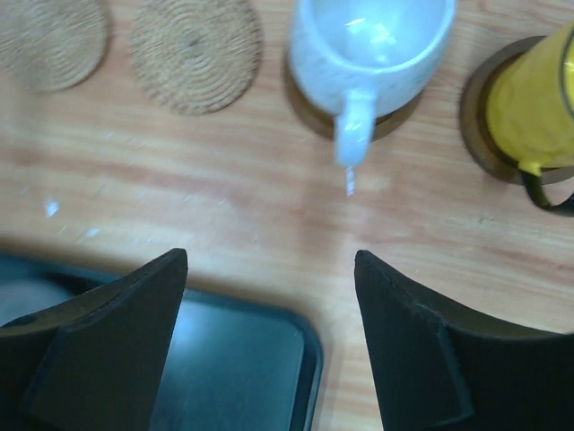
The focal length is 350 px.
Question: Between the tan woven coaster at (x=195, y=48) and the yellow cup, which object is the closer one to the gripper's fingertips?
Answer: yellow cup

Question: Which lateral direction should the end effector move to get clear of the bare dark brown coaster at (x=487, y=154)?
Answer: left

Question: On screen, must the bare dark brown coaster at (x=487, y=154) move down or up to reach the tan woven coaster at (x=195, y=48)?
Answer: up

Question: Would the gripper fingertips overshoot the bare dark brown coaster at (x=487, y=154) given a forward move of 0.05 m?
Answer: no

